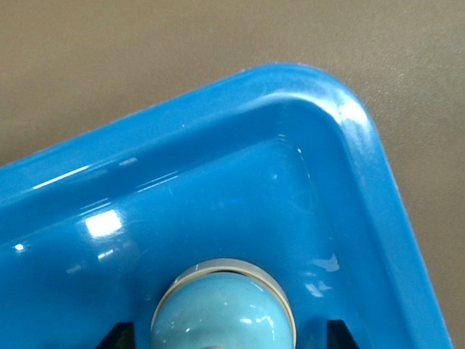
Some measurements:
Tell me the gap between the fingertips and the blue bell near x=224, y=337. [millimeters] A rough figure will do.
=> The distance from the fingertips to the blue bell near x=224, y=337 is 45mm.
